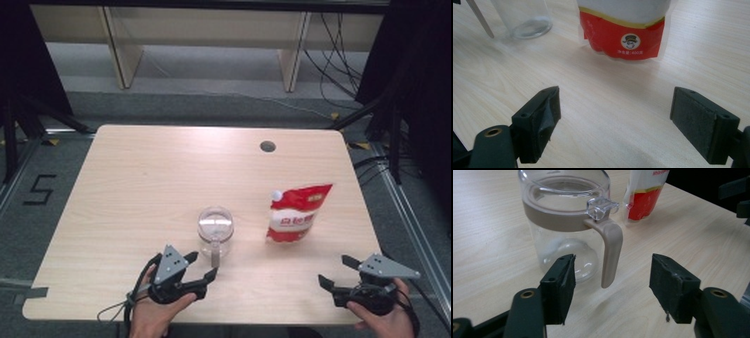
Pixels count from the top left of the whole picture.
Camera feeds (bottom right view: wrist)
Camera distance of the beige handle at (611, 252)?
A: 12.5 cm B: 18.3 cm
A
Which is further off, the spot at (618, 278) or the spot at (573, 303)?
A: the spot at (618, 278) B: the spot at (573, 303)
A
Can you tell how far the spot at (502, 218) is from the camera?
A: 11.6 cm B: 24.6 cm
B
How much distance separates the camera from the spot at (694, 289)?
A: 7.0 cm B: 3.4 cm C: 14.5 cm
A
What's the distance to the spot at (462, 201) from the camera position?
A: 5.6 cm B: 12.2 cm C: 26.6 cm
C
